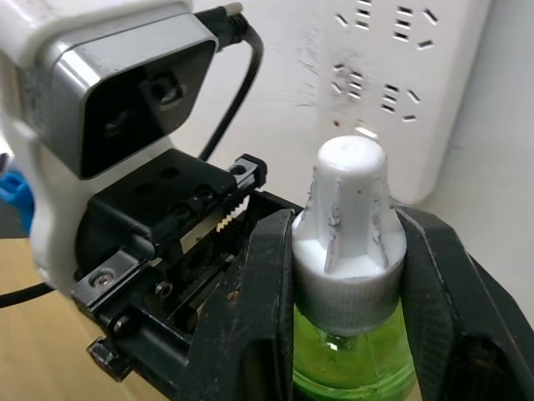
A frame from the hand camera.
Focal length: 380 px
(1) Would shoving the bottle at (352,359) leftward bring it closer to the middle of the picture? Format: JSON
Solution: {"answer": "yes"}
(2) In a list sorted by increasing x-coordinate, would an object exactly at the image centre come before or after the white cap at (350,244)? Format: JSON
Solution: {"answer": "before"}
